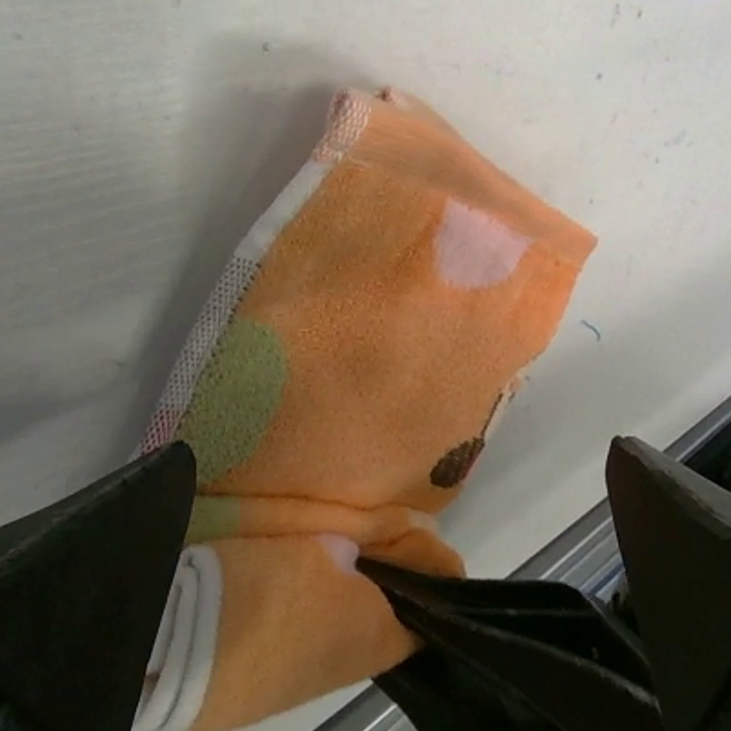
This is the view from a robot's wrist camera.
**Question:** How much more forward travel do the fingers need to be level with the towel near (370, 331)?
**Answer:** 4.7 cm.

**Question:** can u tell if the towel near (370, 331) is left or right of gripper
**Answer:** Left.

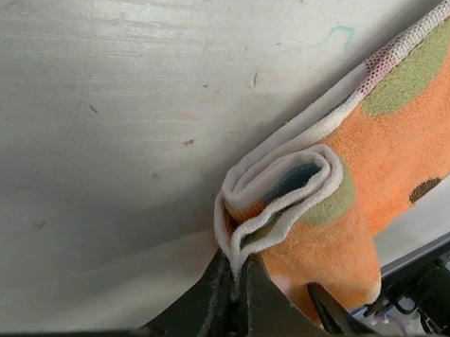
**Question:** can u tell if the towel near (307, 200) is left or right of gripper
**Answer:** Right.

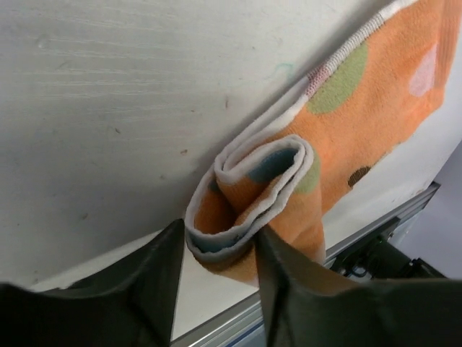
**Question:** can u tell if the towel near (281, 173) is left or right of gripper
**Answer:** Right.

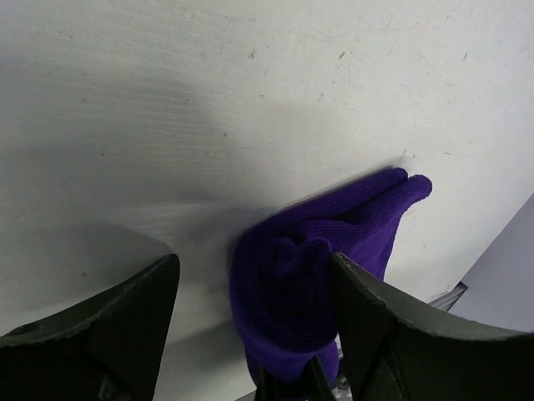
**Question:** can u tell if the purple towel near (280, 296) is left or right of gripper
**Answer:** Right.

